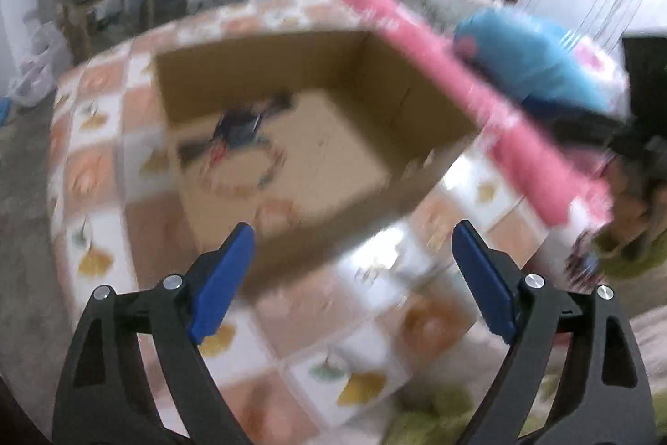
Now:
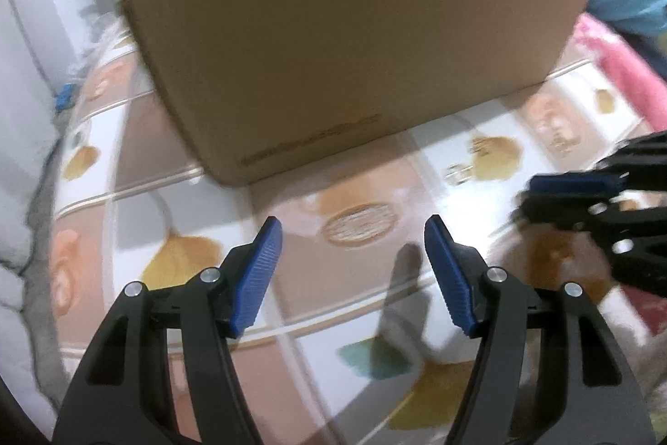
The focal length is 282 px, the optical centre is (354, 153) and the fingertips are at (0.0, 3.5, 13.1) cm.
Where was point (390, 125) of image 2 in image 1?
[321, 240]
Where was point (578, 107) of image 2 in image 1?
[460, 202]
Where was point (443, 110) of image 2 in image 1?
[357, 223]
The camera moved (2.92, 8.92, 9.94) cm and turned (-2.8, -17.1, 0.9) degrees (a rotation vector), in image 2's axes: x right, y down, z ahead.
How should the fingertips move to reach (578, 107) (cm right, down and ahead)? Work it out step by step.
Match in image 1: (460, 202)
Lens distortion: too large to triangulate
Depth ≈ 20.3 cm
Right of the camera ≈ 21.3 cm
Down from the camera ≈ -4.3 cm
Offset = (right, down, depth) − fingertips = (21.3, -4.3, 20.3) − (0.0, 3.5, 13.1) = (21.3, -7.8, 7.2) cm
Between the fingers? no
